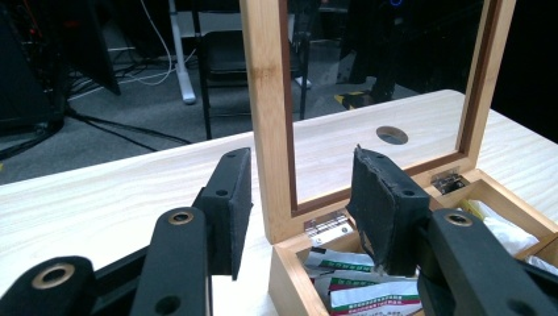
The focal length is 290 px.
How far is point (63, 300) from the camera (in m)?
0.048
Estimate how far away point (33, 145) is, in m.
1.264
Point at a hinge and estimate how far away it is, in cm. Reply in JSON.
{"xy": [328, 227], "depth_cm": 22.1}
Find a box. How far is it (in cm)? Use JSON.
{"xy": [442, 127], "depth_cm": 25.8}
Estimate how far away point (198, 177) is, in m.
0.354
